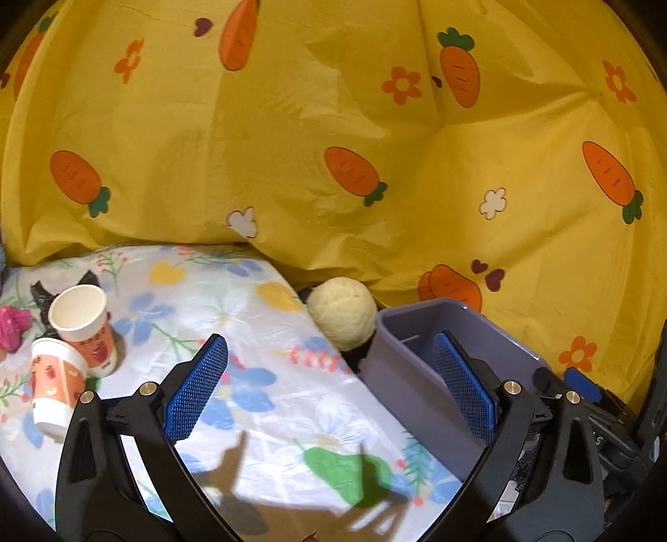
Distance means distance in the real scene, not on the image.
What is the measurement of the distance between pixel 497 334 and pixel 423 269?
0.24 metres

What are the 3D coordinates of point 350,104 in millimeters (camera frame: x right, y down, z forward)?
(40, -316, 424)

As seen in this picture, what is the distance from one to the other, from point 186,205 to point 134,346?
22.4 centimetres

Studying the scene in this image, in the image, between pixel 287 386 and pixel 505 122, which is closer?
pixel 287 386

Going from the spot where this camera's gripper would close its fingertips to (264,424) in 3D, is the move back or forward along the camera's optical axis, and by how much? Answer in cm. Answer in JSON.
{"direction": "forward", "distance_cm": 6.8}

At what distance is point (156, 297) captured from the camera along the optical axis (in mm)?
295

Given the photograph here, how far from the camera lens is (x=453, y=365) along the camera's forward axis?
0.09 metres

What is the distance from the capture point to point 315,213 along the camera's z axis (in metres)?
0.52

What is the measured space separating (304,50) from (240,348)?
1.686 ft

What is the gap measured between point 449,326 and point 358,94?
46.5cm

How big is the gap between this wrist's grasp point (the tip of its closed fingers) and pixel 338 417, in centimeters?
15.2

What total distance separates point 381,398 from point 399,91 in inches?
20.58

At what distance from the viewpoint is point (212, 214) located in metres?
0.36

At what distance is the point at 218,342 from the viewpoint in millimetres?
99

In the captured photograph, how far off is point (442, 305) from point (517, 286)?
18.8 centimetres

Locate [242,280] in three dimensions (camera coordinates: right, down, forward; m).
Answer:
(-0.134, 0.022, 0.373)

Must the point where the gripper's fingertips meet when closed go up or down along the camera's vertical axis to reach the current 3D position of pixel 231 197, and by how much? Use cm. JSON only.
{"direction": "up", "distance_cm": 13.7}

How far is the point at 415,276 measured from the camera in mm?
559

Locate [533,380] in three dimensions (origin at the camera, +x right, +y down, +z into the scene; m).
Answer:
(0.315, 0.177, 0.267)

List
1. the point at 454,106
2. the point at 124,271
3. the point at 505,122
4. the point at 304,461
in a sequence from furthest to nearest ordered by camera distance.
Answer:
the point at 454,106 → the point at 505,122 → the point at 124,271 → the point at 304,461

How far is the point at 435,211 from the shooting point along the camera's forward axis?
0.53 meters

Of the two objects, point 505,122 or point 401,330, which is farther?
point 505,122

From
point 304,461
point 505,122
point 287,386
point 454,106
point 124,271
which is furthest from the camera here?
point 454,106

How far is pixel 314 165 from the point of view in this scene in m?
0.47

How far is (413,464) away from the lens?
0.18 meters

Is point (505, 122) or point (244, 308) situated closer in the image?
point (244, 308)

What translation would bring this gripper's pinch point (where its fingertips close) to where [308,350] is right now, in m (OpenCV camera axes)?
(-0.026, 0.070, 0.169)
